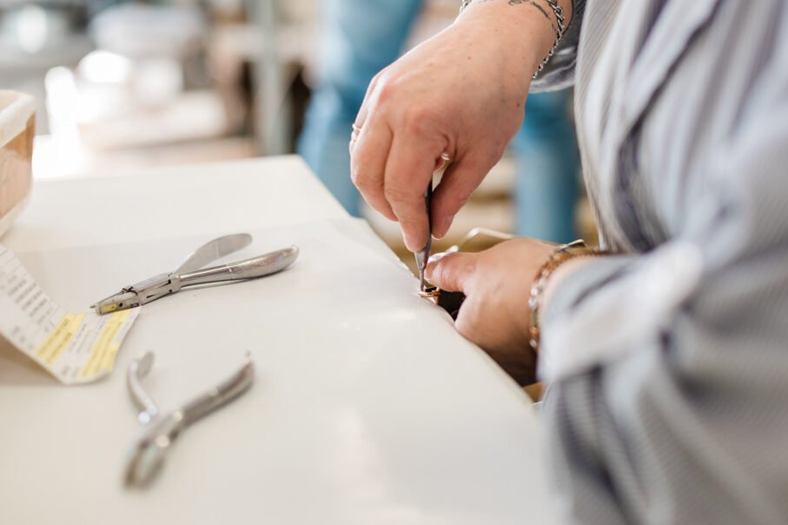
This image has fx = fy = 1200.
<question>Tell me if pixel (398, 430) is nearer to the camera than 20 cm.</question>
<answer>no</answer>
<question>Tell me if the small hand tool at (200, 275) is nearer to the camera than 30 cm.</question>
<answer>no</answer>
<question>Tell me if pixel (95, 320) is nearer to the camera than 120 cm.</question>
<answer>yes</answer>
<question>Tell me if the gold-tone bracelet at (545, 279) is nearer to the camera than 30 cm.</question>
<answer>no</answer>
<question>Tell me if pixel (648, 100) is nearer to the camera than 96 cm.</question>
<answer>yes</answer>
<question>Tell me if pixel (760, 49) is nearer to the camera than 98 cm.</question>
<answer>yes</answer>
